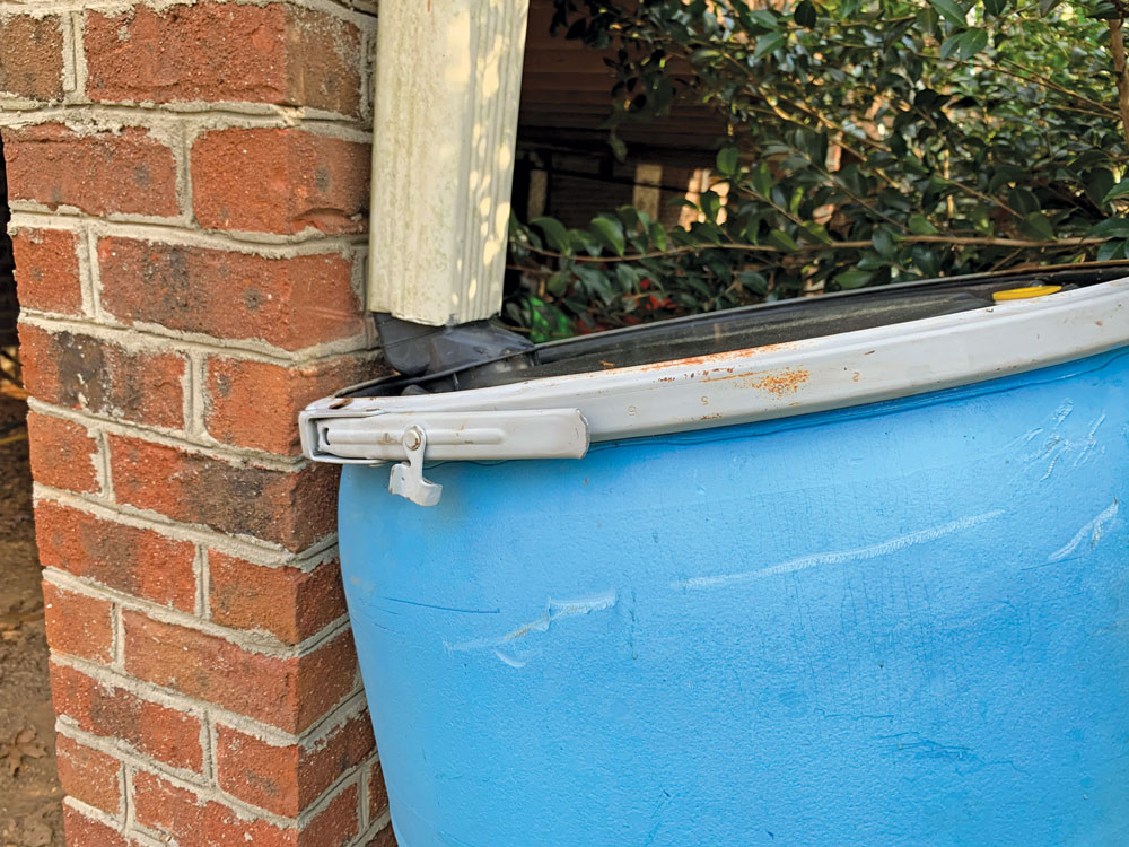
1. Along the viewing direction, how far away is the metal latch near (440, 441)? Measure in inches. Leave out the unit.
29.8
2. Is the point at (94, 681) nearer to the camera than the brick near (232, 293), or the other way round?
brick near (232, 293)
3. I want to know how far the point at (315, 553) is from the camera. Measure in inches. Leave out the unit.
37.8
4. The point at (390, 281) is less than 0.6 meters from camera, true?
nope
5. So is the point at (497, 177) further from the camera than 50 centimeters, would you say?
yep
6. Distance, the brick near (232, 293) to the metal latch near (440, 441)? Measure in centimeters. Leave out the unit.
24.6
